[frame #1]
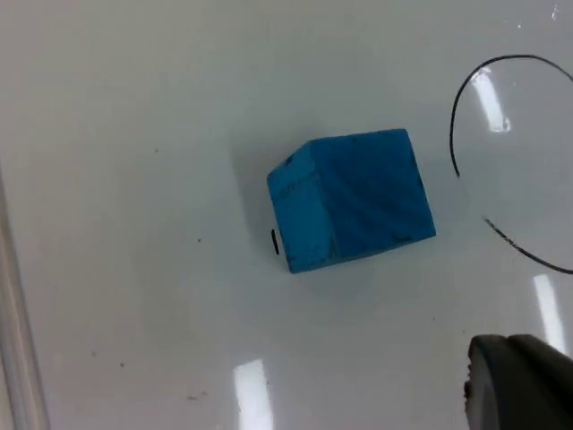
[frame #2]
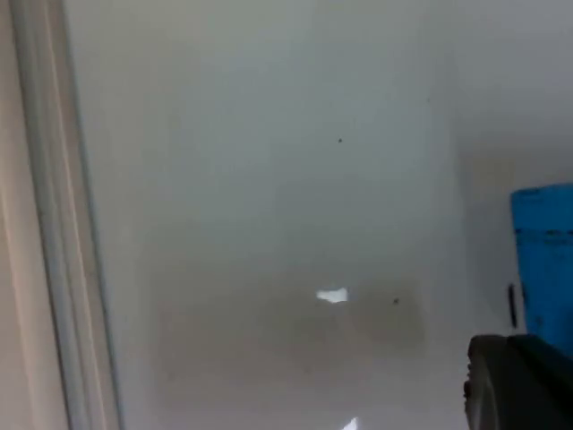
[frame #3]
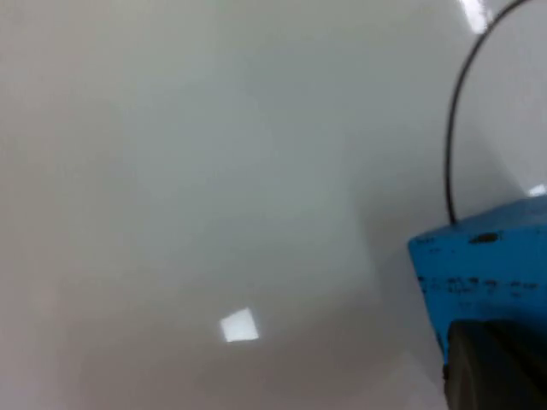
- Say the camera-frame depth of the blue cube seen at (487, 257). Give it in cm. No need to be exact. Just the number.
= 12
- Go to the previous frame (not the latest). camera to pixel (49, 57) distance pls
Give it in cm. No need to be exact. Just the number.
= 13
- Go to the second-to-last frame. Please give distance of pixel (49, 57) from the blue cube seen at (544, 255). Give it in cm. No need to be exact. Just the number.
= 13
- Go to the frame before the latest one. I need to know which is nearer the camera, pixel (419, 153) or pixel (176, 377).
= pixel (176, 377)
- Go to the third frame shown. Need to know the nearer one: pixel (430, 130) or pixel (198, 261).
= pixel (198, 261)
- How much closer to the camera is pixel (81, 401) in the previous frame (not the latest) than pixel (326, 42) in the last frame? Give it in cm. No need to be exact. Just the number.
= 2
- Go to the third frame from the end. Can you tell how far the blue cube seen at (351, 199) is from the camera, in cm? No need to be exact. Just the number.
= 22
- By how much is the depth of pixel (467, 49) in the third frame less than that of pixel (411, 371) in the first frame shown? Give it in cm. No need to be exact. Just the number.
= 10
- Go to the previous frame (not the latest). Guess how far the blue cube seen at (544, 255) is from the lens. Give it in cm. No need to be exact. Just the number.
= 15
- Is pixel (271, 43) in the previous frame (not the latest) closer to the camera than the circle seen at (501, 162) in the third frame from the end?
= Yes
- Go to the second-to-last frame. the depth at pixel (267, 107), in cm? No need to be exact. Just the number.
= 15
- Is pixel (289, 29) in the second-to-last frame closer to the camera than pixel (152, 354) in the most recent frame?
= No
